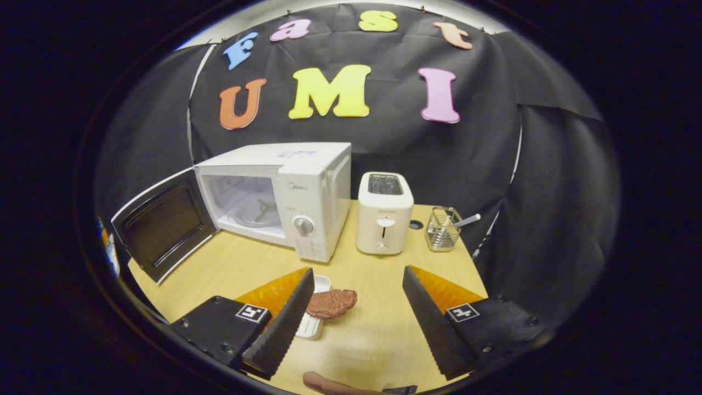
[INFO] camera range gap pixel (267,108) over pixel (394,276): 29.3 cm
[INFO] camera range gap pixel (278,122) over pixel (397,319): 43.3 cm
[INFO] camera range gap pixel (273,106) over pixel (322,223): 31.9 cm
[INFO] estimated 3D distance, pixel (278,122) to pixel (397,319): 89.4 cm
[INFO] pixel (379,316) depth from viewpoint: 25.7 cm
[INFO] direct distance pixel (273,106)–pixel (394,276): 87.7 cm
